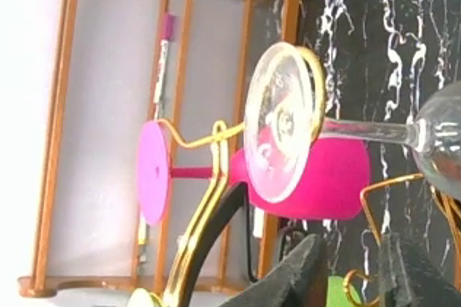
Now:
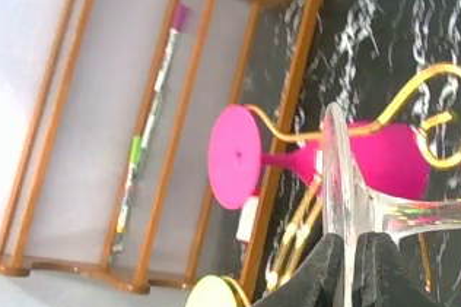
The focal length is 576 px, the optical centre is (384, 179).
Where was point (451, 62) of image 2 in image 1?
[417, 25]
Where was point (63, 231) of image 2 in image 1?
[88, 250]
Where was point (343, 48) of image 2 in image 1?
[324, 31]
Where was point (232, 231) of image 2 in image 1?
[252, 230]
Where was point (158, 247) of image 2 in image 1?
hidden
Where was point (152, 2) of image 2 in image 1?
[143, 16]
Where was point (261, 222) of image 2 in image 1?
[271, 218]
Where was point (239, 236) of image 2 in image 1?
[254, 233]
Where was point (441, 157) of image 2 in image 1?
hidden
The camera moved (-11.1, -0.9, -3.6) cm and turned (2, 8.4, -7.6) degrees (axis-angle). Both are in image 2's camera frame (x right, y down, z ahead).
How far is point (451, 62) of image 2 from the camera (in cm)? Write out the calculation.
Same point in image 1: (417, 25)
Lens distortion: small
Corrected for the turn = (417, 25) rotated by (-2, -8.4, 7.6) degrees = (351, 46)
Parallax in x = 351 - 451 = -100 px
Pixels from centre = 351 - 384 = -33 px
Depth = (focal length · move right - pixels from centre · move ahead) / parallax = (576 · (-11.1) - (-33) · (-3.6)) / (-100) = (-6393.6 - 118.8) / (-100) = -6512.4 / (-100) = 65.1 cm
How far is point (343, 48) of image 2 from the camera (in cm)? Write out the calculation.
Same point in image 1: (324, 31)
Lens distortion: small
Corrected for the turn = (324, 31) rotated by (-2, -8.4, 7.6) degrees = (257, 37)
Parallax in x = 257 - 343 = -86 px
Pixels from centre = 257 - 384 = -127 px
Depth = (focal length · move right - pixels from centre · move ahead) / parallax = (576 · (-11.1) - (-127) · (-3.6)) / (-86) = (-6393.6 - 457.2) / (-86) = -6850.8 / (-86) = 79.7 cm
